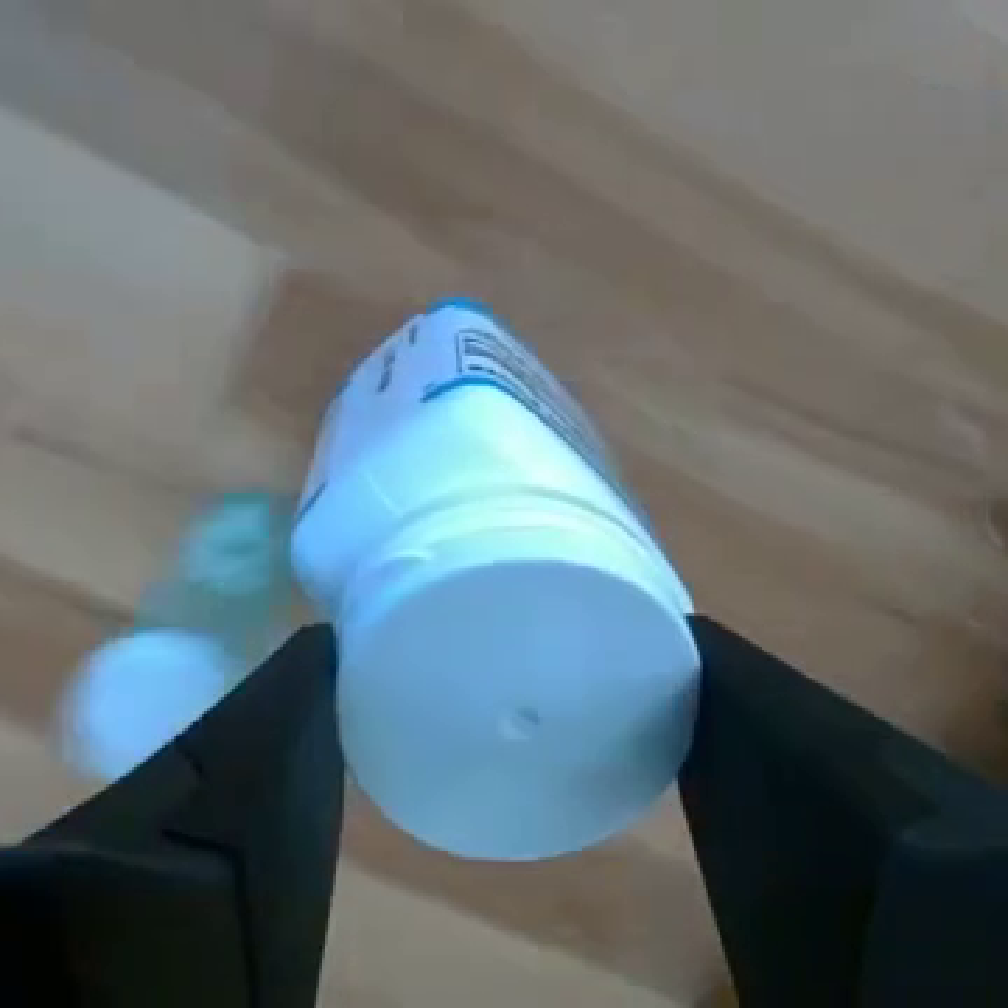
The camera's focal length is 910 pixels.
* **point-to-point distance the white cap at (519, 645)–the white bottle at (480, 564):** 1 cm.
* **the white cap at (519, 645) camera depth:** 9 cm.
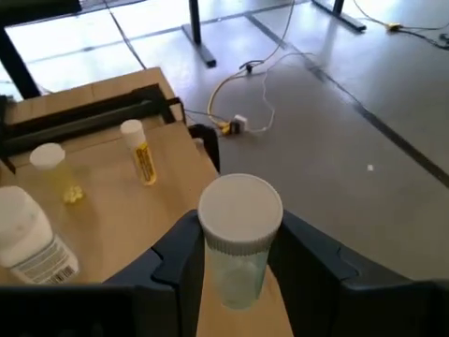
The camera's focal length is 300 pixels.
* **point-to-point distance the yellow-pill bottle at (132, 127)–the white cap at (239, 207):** 19 cm.
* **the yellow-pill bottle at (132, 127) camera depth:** 26 cm.
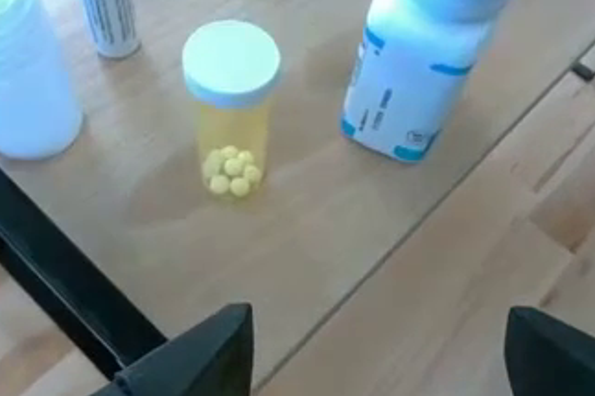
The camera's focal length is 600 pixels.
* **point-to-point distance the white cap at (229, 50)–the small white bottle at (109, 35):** 8 cm.
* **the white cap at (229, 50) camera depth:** 16 cm.
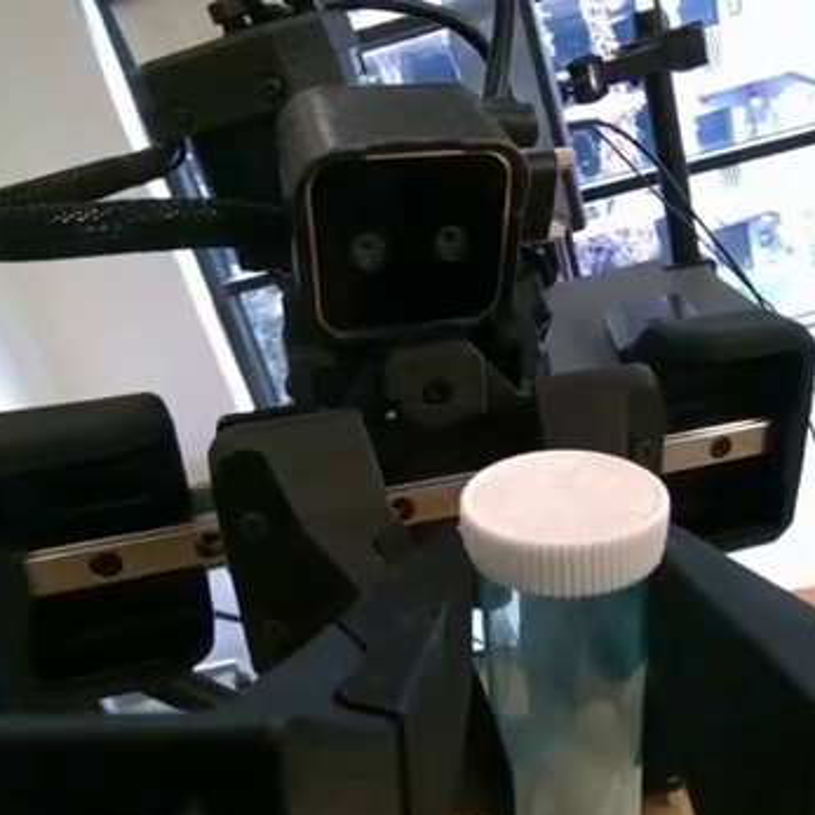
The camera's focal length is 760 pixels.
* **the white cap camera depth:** 9 cm.
